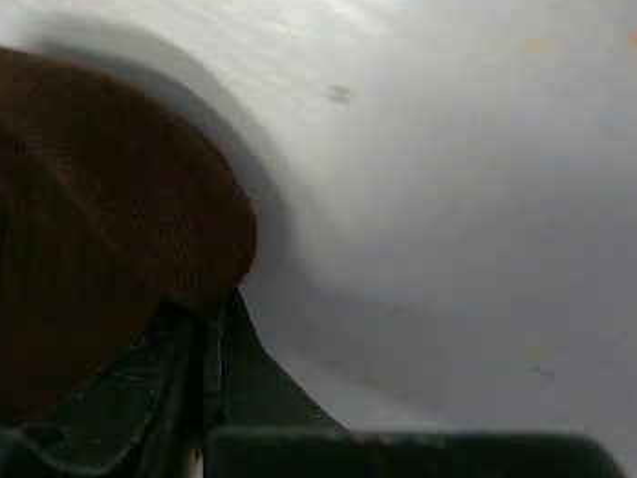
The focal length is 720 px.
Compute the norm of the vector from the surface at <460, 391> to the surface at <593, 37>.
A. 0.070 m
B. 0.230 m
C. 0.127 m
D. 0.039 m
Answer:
A. 0.070 m
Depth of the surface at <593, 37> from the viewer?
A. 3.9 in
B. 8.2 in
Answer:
A. 3.9 in
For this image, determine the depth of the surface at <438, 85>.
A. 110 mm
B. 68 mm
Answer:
A. 110 mm
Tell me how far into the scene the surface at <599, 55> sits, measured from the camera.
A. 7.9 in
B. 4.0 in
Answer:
B. 4.0 in
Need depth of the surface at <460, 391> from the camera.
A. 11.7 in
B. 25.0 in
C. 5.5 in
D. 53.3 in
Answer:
C. 5.5 in
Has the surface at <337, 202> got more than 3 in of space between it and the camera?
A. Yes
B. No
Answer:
A. Yes
